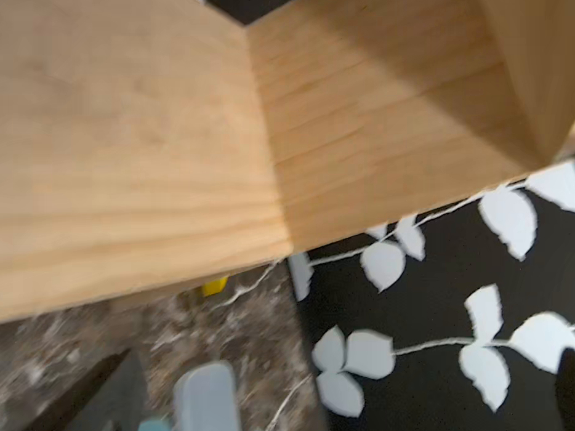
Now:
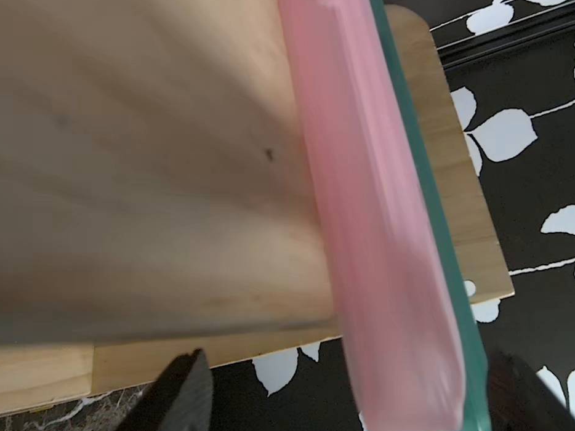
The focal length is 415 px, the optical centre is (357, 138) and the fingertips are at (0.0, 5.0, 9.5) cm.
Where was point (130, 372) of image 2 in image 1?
[318, 233]
